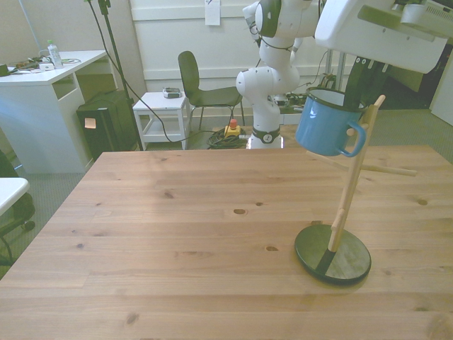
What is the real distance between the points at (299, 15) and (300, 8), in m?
0.02
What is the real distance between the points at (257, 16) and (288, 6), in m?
0.08
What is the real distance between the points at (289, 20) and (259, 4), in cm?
9.1
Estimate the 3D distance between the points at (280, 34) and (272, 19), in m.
0.05
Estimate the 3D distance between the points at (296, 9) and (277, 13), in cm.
5.3
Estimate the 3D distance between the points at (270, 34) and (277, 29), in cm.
2.2
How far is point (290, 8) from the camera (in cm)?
71.0
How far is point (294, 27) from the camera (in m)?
0.74
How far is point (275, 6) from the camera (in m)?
0.70
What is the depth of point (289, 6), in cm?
70.6
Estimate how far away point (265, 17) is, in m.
0.72
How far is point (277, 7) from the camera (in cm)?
70.2
